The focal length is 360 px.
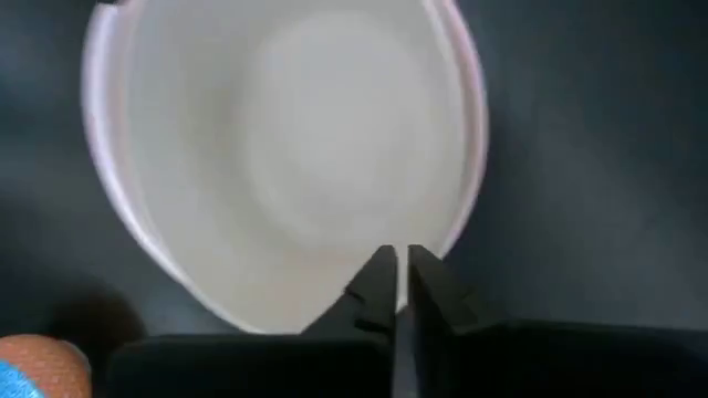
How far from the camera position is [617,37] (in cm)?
19.7

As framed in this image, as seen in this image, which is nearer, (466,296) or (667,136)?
(466,296)

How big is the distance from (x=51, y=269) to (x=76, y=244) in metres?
0.049

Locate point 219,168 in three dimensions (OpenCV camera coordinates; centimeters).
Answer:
(-8.2, -1.9, 21.7)

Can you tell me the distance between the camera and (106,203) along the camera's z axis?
311 millimetres

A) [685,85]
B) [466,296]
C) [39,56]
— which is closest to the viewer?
[466,296]

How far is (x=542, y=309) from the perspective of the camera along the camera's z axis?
245 mm

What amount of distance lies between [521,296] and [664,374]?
23.2cm

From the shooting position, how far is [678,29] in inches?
7.47

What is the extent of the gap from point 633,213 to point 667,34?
0.330ft

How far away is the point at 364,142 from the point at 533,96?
105mm

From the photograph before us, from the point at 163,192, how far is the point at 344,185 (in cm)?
10.2

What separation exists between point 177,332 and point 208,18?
0.903ft

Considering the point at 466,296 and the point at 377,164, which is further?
the point at 377,164

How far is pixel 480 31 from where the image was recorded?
21.1 cm

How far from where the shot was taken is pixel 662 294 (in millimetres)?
225

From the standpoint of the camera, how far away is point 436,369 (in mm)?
71

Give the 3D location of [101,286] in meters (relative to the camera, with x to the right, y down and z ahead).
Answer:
(-0.242, 0.082, 0.339)

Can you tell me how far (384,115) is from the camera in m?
0.209

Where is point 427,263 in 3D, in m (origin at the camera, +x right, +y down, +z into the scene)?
(0.018, 0.016, 0.089)

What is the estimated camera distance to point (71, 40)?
27.6 centimetres

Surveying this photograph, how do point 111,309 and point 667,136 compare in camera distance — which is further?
point 111,309

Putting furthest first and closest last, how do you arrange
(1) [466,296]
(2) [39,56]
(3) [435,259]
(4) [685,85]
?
(2) [39,56] → (4) [685,85] → (3) [435,259] → (1) [466,296]
